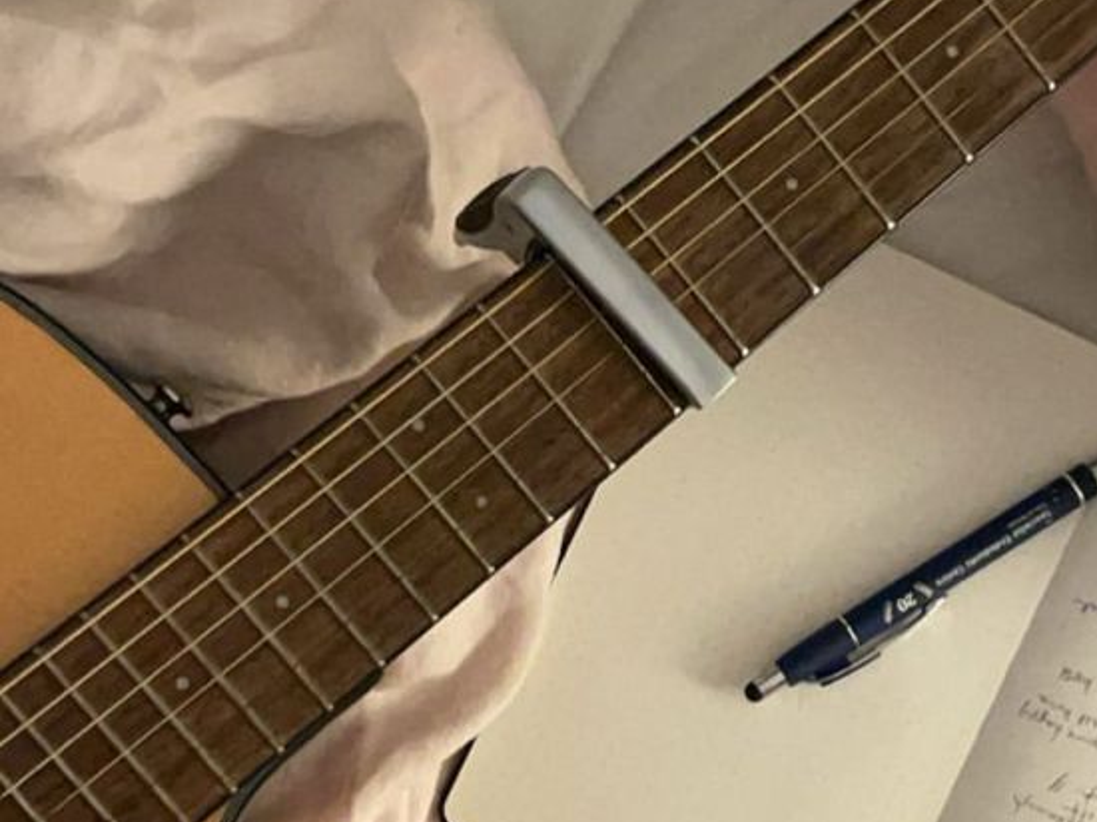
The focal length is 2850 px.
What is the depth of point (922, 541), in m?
0.830
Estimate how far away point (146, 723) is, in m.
0.715
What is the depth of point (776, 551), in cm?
82.9
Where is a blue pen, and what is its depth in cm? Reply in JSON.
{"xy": [940, 579], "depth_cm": 81.5}
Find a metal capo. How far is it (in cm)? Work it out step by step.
Location: (595, 274)
Endpoints: (485, 186), (729, 386)
Size in pixels = sqrt((729 - 485)^2 + (386 - 186)^2) = 315 px
True size ≈ 7.9 cm
Distance from the camera = focal length * true size / size in pixels = 2850 * 7.9 / 315 = 71.5 cm
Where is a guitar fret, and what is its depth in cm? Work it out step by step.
Location: (164, 713)
Endpoints: (86, 613), (230, 793)
Size in pixels = sqrt((230 - 86)^2 + (793 - 613)^2) = 231 px
True size ≈ 5.8 cm
Distance from the camera = focal length * true size / size in pixels = 2850 * 5.8 / 231 = 71.6 cm
